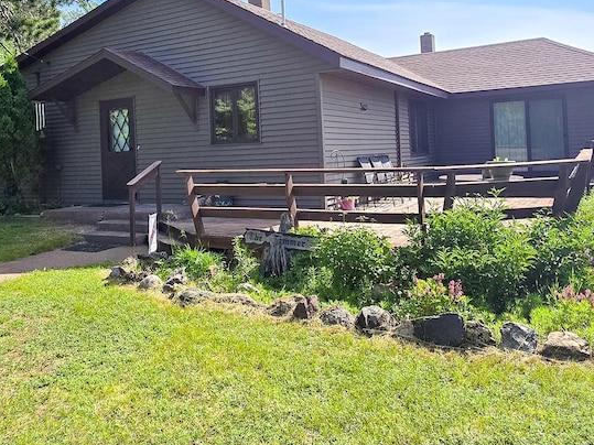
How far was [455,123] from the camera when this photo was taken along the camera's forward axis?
15116mm

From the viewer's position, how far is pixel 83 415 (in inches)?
124

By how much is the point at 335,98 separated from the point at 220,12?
2.97m

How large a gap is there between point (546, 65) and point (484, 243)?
476 inches

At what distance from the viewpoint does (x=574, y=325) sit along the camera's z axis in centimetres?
418

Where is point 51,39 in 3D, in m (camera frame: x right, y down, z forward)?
(-6.09, -4.56, 11.68)

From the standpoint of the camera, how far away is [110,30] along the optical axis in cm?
1124

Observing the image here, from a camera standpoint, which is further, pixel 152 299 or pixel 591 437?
pixel 152 299

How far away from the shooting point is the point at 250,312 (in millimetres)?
4788

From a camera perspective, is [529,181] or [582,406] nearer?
[582,406]

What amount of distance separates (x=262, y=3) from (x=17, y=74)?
21.9ft

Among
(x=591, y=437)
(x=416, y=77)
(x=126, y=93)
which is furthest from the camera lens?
(x=416, y=77)

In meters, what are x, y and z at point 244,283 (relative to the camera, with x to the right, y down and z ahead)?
(-0.59, 0.62, 5.60)

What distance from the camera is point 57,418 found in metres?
3.14

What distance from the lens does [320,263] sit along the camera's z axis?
5.49 meters

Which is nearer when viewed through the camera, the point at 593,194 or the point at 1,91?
the point at 593,194

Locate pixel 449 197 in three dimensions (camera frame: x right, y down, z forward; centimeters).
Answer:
(162, -30, 548)

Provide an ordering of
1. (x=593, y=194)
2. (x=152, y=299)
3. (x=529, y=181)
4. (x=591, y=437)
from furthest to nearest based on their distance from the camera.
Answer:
(x=593, y=194)
(x=529, y=181)
(x=152, y=299)
(x=591, y=437)

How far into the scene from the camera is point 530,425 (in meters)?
2.96

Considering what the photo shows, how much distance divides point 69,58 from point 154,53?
109 inches

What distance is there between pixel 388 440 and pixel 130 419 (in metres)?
1.48

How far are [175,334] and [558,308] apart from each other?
3160 millimetres

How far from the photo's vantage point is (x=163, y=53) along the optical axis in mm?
10614
